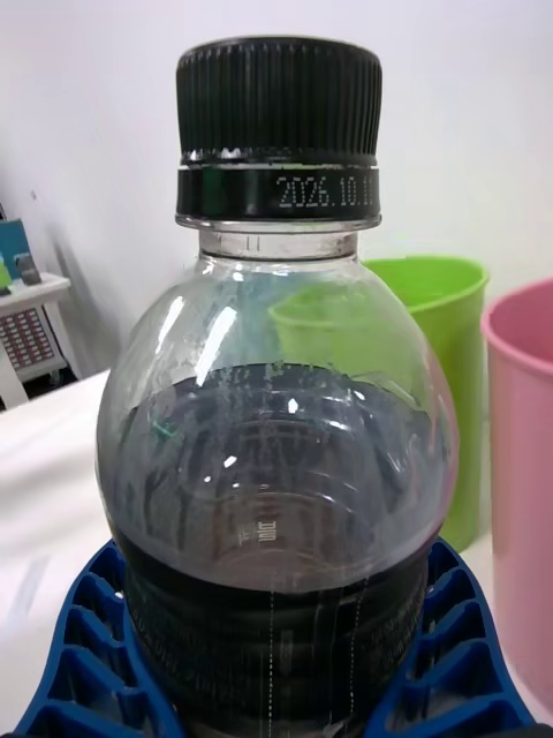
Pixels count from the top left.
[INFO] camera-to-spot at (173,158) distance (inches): 36.2
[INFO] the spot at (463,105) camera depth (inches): 17.1
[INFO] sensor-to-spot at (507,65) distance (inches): 15.4
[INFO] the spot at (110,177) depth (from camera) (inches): 48.2
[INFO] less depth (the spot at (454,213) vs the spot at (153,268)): spot at (454,213)
